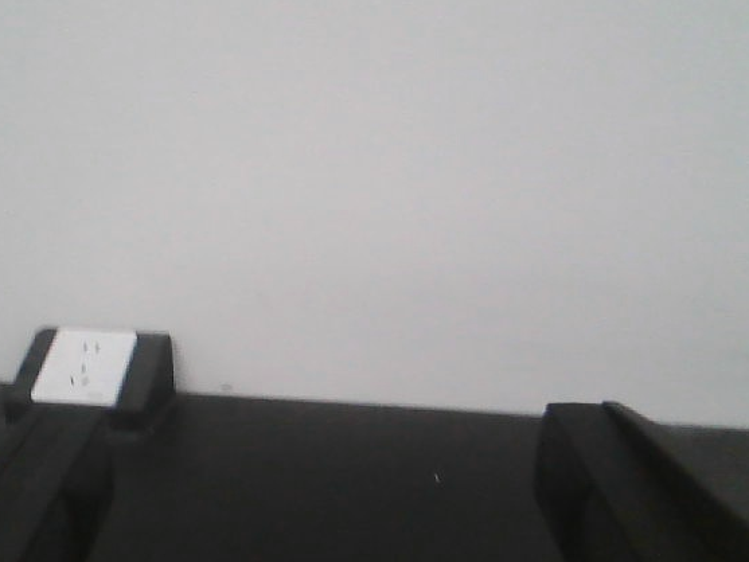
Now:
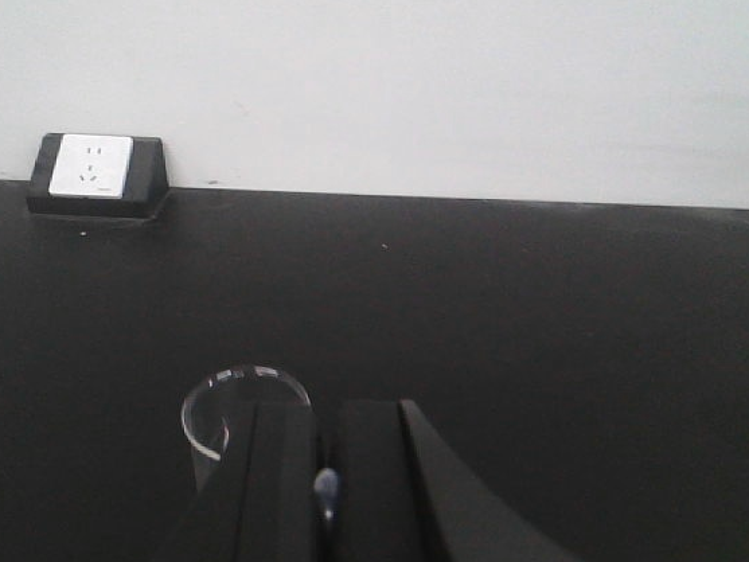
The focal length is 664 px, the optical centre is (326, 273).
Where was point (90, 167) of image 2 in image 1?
[84, 368]
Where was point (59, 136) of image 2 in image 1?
[54, 330]
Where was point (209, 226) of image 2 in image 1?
[216, 444]
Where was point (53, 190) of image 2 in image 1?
[36, 395]
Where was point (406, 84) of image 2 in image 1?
[455, 279]
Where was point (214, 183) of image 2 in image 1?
[228, 389]
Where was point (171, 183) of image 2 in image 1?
[177, 388]
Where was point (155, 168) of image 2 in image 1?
[159, 370]
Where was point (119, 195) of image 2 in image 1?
[111, 403]
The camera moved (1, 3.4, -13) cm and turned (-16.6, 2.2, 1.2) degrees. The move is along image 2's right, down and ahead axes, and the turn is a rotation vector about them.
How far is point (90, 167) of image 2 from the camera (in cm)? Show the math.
Same point in image 1: (84, 368)
Lens distortion: small
With the camera's turn undone = (84, 368) rotated by (16.6, -2.2, -1.2) degrees = (55, 180)
Shift in x = 55 - 90 = -35 px
Pixels from centre = 55 - 326 = -271 px
Depth = (focal length * move right - pixels from centre * move ahead) / shift = (664 * 1 - (-271) * (-13)) / (-35) = (664 - 3523) / (-35) = -2859 / (-35) = 81.7 cm
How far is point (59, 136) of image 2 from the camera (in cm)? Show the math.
Same point in image 1: (54, 330)
Lens distortion: small
With the camera's turn undone = (54, 330) rotated by (16.6, -2.2, -1.2) degrees = (18, 141)
Shift in x = 18 - 59 = -41 px
Pixels from centre = 18 - 326 = -308 px
Depth = (focal length * move right - pixels from centre * move ahead) / shift = (664 * 1 - (-308) * (-13)) / (-41) = (664 - 4004) / (-41) = -3340 / (-41) = 81.5 cm
